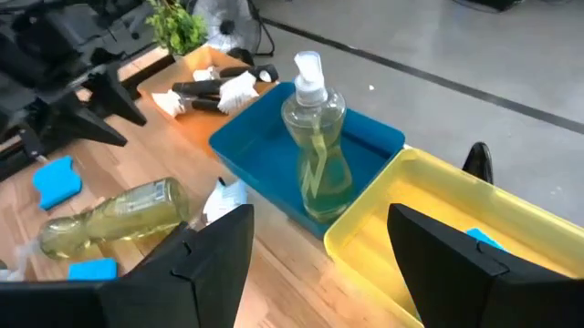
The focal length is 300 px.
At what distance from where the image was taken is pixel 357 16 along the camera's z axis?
254.1 cm

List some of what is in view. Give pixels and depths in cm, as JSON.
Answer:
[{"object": "orange tray", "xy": [195, 65], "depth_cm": 68.1}]

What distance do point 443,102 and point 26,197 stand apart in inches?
73.54

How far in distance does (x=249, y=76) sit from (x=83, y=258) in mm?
393

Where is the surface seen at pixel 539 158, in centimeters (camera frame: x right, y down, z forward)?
(115.4, -2.4, 139.9)

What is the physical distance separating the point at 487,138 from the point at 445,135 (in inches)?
7.98

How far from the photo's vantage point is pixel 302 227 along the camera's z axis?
0.42 meters

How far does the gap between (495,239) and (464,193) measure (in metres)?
0.07

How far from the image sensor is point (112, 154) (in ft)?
1.94

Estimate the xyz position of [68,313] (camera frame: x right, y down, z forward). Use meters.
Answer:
(-0.027, 0.018, 0.035)

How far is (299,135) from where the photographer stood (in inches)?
11.15

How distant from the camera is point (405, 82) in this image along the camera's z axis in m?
1.91

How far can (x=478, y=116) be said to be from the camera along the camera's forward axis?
163.2 cm

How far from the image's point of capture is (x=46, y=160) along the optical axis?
23.79 inches

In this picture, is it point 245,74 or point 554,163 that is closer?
point 245,74

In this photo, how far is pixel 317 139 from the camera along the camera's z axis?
0.28 m

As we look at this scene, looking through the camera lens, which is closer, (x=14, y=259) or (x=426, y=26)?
(x=14, y=259)

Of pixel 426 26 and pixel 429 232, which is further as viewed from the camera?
pixel 426 26
